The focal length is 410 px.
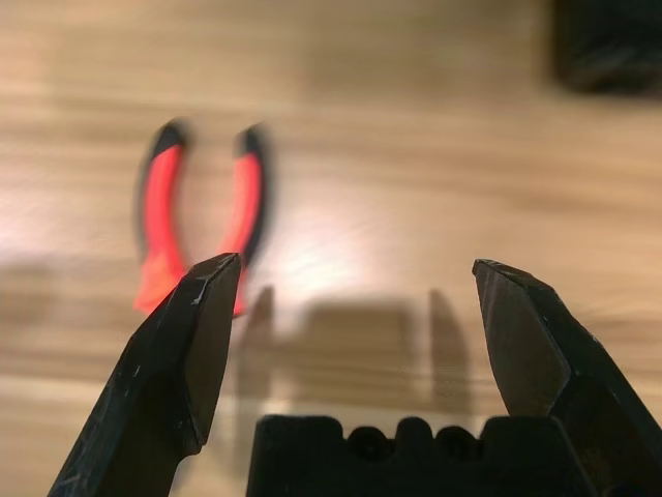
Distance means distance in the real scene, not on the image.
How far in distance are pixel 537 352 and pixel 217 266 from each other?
8.1 cm

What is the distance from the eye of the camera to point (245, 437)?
0.181 metres

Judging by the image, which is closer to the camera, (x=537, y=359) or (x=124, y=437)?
(x=124, y=437)

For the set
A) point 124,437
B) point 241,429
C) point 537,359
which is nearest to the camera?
point 124,437

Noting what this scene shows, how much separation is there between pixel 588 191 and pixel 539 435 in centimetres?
17.7

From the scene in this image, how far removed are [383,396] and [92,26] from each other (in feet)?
0.795

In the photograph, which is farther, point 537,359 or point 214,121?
point 214,121

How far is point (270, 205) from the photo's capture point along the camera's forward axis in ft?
0.660

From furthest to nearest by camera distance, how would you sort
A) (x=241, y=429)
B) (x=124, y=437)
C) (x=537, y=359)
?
(x=241, y=429), (x=537, y=359), (x=124, y=437)

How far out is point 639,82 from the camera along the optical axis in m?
0.198

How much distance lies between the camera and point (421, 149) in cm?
20.4

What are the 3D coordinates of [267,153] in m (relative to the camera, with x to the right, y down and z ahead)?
(-0.029, -0.046, 0.205)

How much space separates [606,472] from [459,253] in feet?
0.421

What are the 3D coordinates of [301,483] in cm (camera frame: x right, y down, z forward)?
(-0.3, 3.2, 5.6)

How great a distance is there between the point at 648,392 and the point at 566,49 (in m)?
0.164

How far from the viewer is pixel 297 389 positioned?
7.28 inches

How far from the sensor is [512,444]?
0.060m

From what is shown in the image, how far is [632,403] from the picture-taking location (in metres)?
0.072

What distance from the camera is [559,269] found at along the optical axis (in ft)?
0.634

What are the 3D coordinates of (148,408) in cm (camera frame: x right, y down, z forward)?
(-3.2, 2.9, 7.4)

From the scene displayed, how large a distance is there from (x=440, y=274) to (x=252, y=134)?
11.5 centimetres

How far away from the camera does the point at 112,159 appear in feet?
0.674
